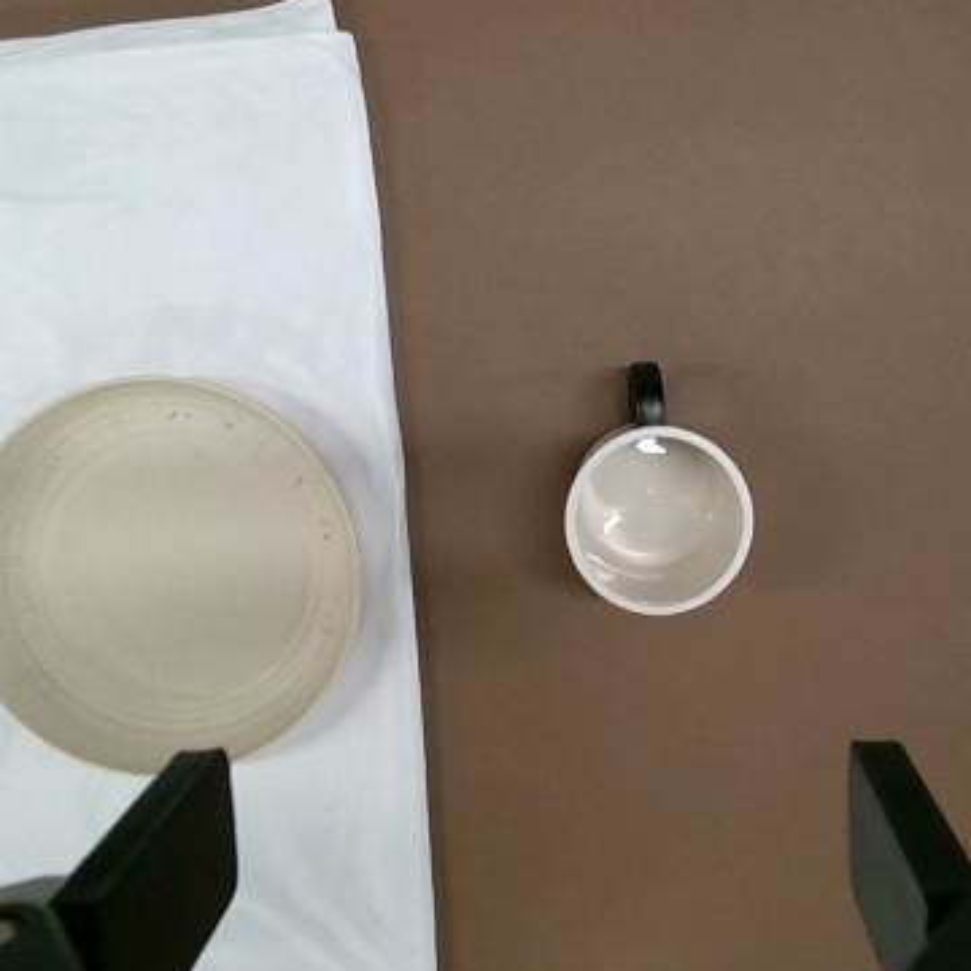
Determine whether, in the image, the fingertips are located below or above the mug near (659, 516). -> below
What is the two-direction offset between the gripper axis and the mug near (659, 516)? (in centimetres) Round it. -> right 4, down 7
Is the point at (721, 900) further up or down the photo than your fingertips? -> down
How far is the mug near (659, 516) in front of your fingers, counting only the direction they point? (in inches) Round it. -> 17
